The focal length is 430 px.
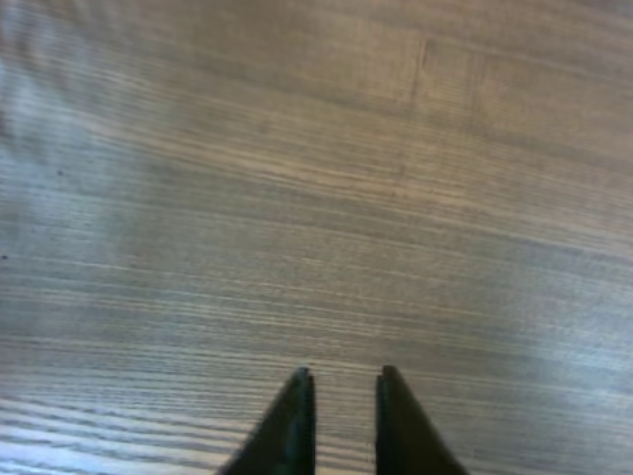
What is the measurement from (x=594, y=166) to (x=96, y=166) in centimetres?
27.6

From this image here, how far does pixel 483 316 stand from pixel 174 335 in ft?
0.531

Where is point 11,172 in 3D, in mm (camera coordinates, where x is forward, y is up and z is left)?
(210, 31, 143)

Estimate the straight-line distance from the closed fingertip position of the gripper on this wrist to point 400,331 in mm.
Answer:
136

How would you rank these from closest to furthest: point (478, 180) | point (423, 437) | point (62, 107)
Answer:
point (423, 437), point (62, 107), point (478, 180)

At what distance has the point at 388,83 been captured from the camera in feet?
0.771

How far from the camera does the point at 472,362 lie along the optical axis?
0.228 metres

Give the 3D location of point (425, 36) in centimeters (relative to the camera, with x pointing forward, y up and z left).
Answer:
(24.0, 11.5, -6.2)

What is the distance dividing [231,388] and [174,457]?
40mm

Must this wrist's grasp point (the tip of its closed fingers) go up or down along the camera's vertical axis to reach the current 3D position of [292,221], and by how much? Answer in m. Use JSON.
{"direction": "up", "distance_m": 0.042}

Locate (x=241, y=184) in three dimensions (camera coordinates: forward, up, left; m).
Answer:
(0.221, 0.027, 0.037)

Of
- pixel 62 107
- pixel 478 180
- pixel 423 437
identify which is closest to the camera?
pixel 423 437

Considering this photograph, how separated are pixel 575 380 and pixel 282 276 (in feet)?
0.582

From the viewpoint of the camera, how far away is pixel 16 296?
206mm

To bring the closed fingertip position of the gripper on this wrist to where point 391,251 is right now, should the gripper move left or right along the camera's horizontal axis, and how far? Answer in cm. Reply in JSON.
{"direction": "right", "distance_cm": 3.4}

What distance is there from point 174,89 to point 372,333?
161 mm

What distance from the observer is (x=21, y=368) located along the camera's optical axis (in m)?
0.204

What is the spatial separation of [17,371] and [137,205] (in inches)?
3.62

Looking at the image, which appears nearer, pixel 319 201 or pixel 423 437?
pixel 423 437

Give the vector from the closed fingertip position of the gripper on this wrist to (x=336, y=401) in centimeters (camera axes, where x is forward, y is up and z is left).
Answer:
(12.3, -5.0, -0.5)

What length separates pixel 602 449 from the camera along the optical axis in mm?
232

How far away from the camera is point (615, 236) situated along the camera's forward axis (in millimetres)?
243

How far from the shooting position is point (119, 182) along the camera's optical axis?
0.705 ft

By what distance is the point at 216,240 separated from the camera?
21.8 centimetres

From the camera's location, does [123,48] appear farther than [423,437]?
Yes

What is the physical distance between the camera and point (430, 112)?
0.237 meters
